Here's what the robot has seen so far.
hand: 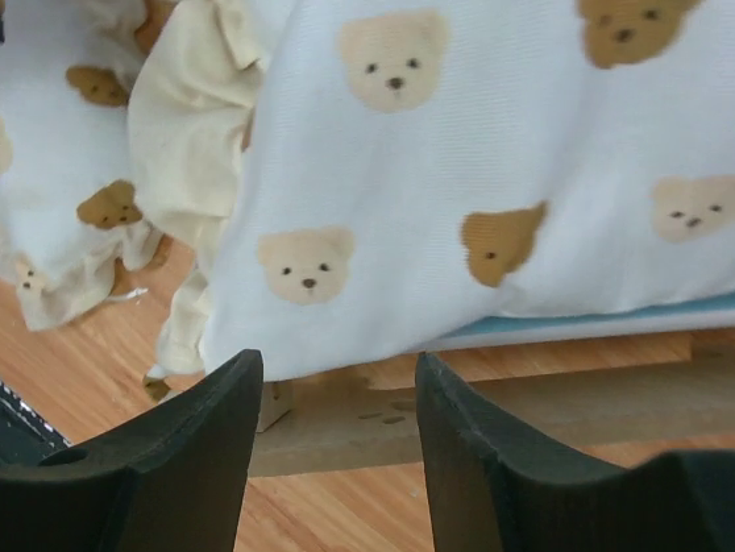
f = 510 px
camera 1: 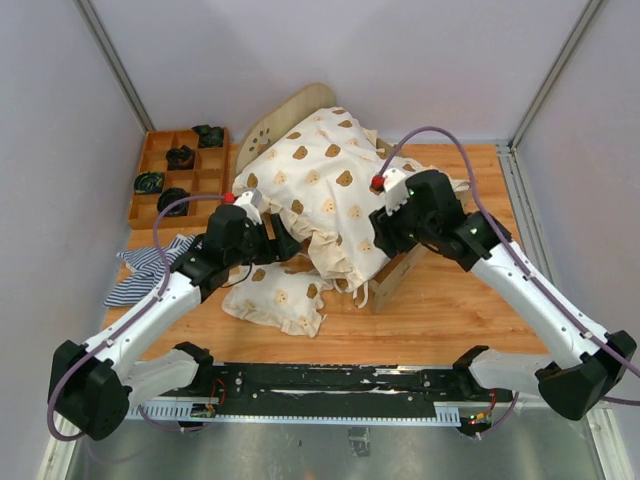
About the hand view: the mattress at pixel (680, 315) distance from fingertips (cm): 15.9
